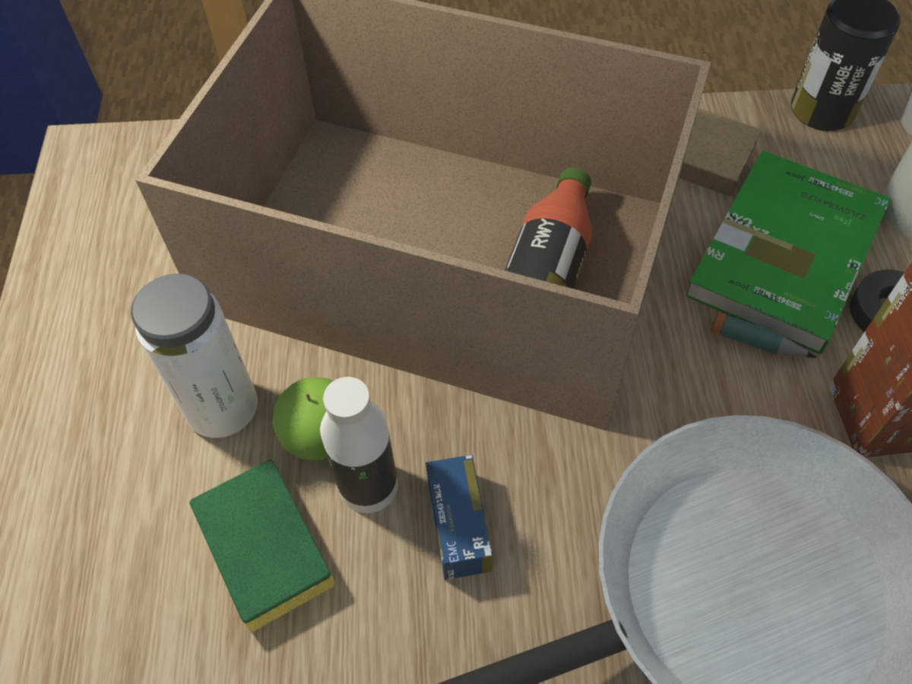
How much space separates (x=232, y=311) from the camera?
30.95 inches

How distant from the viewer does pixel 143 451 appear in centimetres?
73.2

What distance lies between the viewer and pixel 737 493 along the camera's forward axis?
2.292 feet

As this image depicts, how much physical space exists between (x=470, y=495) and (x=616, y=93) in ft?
1.21

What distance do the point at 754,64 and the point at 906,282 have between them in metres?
1.73

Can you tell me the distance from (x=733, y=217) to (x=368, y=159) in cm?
35.9

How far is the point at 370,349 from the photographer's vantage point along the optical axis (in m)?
0.76

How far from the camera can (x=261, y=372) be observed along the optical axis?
77.0 centimetres

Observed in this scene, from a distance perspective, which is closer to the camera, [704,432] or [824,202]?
[704,432]

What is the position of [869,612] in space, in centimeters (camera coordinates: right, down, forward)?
(30.0, 19.6, 64.8)

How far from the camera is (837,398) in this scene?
29.08 inches

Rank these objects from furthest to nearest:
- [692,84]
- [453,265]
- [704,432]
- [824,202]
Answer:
[824,202] → [692,84] → [704,432] → [453,265]

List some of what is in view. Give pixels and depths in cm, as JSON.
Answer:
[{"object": "box", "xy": [718, 152], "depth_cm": 86.8}, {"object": "book", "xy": [790, 250], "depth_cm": 80.3}]

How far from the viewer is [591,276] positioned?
0.82m

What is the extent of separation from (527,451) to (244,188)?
0.35 m

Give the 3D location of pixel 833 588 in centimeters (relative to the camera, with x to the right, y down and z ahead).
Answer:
(27.8, 18.2, 65.7)

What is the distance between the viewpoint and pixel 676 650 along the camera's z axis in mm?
635

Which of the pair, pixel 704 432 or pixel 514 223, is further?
pixel 514 223
